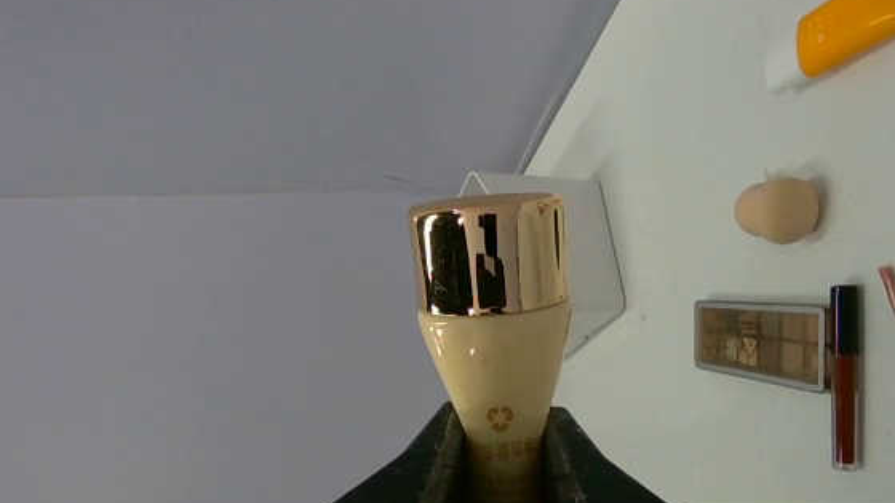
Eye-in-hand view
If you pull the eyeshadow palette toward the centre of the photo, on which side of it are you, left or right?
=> left
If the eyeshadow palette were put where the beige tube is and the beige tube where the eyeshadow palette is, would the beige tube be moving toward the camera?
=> no
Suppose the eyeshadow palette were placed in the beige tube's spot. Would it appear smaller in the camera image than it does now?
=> no
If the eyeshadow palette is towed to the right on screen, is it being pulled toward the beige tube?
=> no
